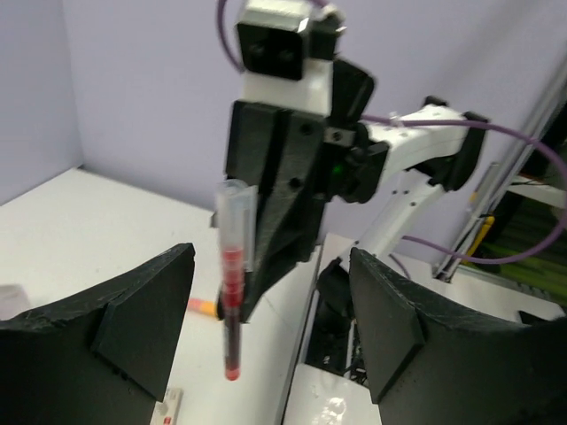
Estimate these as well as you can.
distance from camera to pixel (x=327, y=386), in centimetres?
Around 55.5 cm.
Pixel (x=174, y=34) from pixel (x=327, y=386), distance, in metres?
Close to 0.745 m.
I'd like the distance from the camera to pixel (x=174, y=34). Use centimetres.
Pixel (x=174, y=34) sits about 73.3 cm away.
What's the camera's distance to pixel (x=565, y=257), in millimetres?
Pixel (x=565, y=257) sits about 2786 mm away.
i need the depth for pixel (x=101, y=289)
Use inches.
I'd say 3.7 in.
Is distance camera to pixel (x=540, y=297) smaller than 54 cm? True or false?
False.
